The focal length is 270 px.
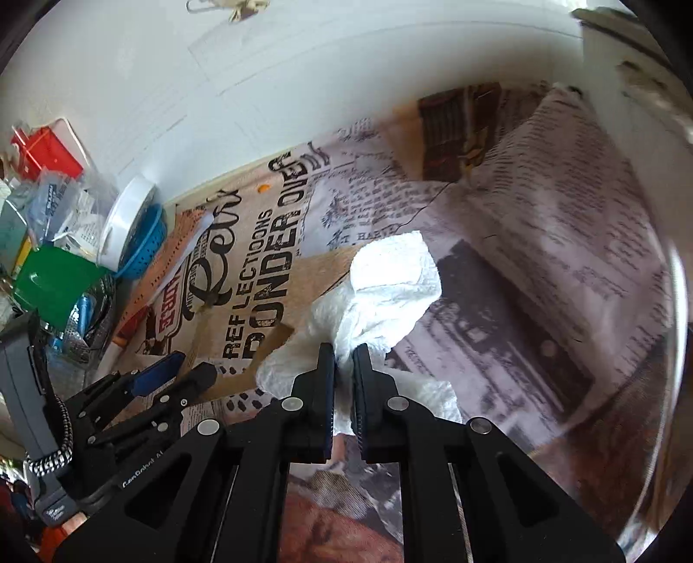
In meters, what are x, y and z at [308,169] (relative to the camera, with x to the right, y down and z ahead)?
(-0.042, -0.163, 0.349)

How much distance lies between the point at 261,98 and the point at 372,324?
0.317 meters

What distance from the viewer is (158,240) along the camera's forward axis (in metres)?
0.402

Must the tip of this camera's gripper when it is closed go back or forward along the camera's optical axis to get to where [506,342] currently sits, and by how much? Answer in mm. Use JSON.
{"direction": "forward", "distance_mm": 30}

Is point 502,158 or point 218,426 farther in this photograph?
point 502,158

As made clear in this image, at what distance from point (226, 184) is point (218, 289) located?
18.9 cm

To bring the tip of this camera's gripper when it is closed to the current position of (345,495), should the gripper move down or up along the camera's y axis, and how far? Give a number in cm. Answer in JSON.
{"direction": "down", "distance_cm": 10.8}

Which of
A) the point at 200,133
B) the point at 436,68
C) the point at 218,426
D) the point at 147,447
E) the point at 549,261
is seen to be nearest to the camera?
the point at 218,426

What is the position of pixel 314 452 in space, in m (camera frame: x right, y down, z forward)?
(-0.007, 0.044, 0.061)

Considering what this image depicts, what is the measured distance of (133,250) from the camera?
35.5 centimetres

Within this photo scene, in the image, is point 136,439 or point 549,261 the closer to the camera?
point 136,439

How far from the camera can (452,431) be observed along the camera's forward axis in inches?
2.52

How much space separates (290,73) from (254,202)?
0.194 m

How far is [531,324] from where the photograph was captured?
157 millimetres

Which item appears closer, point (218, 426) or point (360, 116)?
point (218, 426)

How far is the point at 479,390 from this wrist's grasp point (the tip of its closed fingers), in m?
0.101

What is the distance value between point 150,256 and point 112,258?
7.9 centimetres

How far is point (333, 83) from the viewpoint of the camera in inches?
9.72

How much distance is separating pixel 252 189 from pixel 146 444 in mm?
375

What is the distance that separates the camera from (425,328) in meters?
0.188

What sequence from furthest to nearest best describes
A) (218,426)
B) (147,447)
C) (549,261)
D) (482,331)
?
(482,331) → (549,261) → (147,447) → (218,426)

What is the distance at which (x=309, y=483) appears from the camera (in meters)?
0.154

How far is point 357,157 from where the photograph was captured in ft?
1.028

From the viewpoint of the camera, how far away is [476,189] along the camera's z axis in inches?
8.81

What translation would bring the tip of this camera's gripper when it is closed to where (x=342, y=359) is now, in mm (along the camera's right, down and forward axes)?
(0, -6, -20)

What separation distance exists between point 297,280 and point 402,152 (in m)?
0.205

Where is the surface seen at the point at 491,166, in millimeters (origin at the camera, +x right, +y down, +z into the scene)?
(145, -114, 205)
